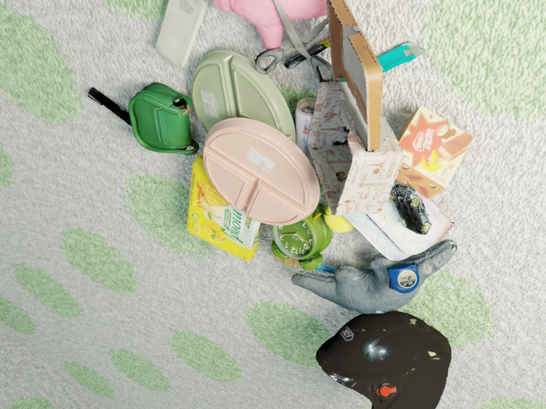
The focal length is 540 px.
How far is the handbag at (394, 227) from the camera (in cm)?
93.6
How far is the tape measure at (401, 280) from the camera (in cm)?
98.1
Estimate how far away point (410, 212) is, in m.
0.842
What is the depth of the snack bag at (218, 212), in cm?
111.0
